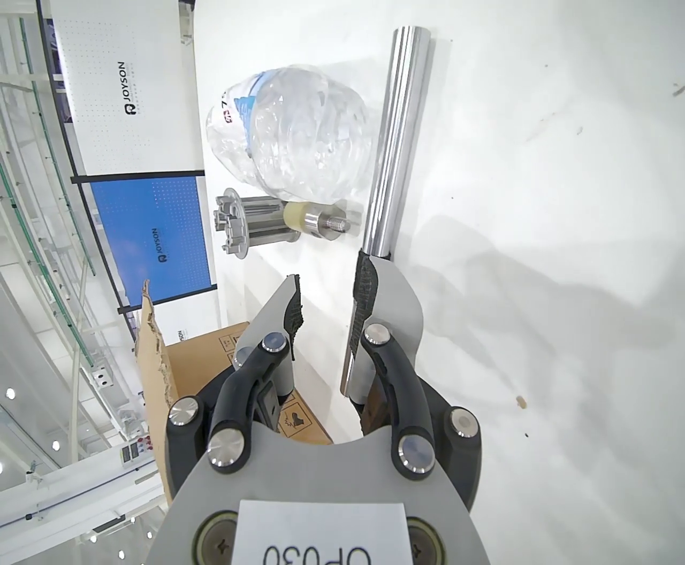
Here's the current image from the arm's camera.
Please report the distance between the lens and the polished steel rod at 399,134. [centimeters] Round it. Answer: Approximately 12 centimeters.
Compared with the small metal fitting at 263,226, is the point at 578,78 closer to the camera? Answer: yep
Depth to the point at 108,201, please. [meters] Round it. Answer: It's 2.30 meters away.
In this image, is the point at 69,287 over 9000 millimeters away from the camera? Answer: nope
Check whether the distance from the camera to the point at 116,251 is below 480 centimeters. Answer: yep
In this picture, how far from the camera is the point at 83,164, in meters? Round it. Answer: About 2.13 meters.
